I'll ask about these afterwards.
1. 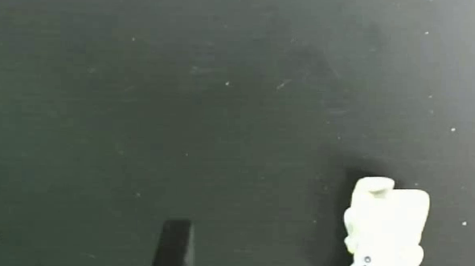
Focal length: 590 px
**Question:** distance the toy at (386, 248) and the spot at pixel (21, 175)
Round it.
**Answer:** 9 in

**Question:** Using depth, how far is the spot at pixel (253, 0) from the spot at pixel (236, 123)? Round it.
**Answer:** 3 in

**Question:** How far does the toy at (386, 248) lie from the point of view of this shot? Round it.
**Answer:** 12 in

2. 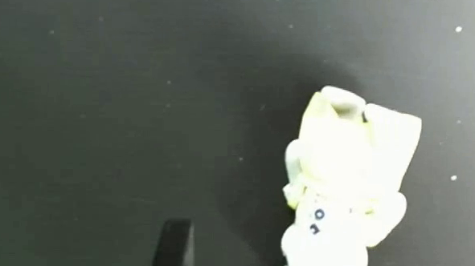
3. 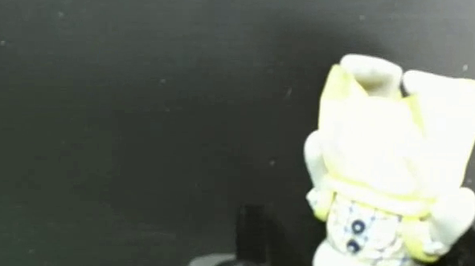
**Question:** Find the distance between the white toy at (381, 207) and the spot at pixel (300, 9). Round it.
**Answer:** 2 in

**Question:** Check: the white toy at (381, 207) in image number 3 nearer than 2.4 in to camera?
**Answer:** nope

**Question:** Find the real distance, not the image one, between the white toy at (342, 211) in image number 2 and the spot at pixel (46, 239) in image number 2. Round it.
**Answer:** 5 in

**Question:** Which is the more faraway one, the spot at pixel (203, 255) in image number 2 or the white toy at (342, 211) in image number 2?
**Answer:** the spot at pixel (203, 255) in image number 2

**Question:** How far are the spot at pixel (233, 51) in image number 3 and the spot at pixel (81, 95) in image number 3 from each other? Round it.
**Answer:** 2 in

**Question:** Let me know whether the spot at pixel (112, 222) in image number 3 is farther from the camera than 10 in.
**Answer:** nope

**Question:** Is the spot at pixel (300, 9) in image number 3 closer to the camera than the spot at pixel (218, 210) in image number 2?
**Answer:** yep

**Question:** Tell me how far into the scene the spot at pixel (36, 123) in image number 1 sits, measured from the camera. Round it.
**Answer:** 14 in

